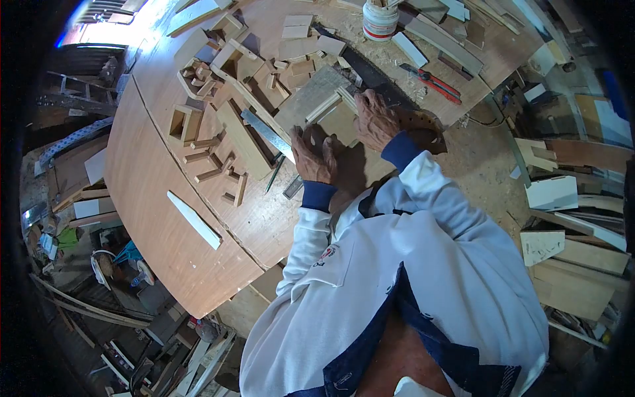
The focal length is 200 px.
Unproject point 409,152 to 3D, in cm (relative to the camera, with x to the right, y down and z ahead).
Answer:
(14.3, -9.2, 33.0)

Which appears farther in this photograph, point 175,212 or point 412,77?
point 175,212

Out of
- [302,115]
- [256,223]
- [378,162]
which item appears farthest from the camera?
[256,223]

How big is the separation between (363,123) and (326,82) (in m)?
0.149

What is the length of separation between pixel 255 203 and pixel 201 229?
267 millimetres

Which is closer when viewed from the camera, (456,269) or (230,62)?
(456,269)

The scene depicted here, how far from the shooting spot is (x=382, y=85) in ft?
1.323

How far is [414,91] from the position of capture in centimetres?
40.2

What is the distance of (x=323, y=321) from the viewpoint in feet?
0.610

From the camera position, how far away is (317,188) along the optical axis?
15.89 inches

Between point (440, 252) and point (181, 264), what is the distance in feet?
3.246

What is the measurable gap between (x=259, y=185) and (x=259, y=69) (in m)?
0.328

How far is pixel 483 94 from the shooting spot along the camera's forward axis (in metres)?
0.360

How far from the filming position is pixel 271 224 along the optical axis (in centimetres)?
57.5

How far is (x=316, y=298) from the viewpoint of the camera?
0.222 metres

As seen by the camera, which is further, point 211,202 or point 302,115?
point 211,202

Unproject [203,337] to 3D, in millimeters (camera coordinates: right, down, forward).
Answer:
(-1702, 1799, 1934)

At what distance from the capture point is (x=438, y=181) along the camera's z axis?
300mm

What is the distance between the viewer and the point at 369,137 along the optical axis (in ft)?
1.147

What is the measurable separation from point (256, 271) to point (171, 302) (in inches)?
75.25

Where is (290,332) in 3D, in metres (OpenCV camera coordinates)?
(-0.043, 0.143, 0.195)

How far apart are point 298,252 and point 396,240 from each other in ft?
0.683

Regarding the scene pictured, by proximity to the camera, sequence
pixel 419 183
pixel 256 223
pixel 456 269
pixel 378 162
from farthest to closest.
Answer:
pixel 256 223, pixel 378 162, pixel 419 183, pixel 456 269
